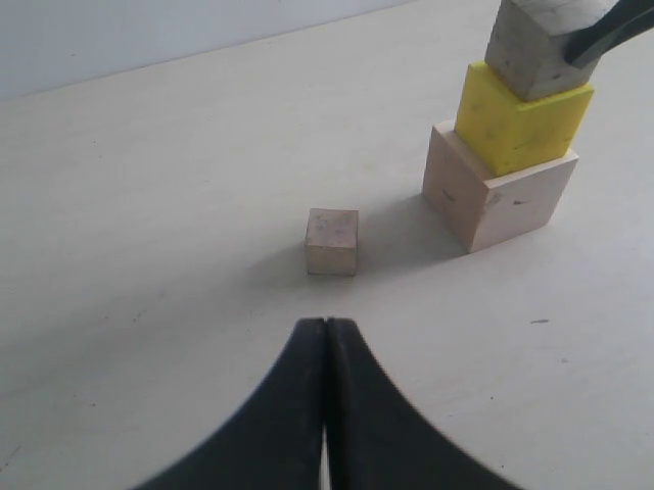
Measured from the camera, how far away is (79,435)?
1.111 feet

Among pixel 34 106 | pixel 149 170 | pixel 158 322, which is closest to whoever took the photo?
pixel 158 322

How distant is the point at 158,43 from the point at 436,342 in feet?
1.581

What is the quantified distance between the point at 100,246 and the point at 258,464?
1.392 ft

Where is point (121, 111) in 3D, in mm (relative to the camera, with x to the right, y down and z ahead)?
(-229, -124, 568)

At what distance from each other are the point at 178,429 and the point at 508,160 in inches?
11.52

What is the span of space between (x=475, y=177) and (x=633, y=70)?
34.9 centimetres

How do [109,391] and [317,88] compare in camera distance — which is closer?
[109,391]

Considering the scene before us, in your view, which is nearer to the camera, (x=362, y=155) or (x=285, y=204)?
(x=285, y=204)

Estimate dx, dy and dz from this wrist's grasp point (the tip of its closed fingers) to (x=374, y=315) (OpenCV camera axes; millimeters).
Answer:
(36, 40, 268)

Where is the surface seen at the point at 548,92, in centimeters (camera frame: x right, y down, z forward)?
(14.5, -8.5, 33.0)

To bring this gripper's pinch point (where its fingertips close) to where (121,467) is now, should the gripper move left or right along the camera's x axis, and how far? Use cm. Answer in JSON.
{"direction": "left", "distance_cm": 13.2}

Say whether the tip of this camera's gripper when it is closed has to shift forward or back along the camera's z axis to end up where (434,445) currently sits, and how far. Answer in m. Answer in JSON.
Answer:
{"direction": "back", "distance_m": 0.051}

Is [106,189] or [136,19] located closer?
[106,189]

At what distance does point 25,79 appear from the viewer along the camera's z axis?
1.907ft

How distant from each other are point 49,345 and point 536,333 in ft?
1.194

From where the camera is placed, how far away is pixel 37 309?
0.404 meters

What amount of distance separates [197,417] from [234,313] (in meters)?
0.080

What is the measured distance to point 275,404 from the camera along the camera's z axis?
0.260ft

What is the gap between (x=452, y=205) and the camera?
0.422 m

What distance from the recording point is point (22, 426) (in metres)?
0.344

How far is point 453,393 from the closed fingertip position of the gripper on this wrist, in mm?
258

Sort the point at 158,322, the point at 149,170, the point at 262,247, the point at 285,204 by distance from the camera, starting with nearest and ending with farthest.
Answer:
the point at 158,322 → the point at 262,247 → the point at 285,204 → the point at 149,170

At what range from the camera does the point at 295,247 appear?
434mm

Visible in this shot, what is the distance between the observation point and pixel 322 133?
53.2 cm

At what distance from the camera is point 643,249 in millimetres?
420

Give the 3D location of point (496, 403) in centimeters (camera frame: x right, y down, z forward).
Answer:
(11.5, 12.2, 34.2)
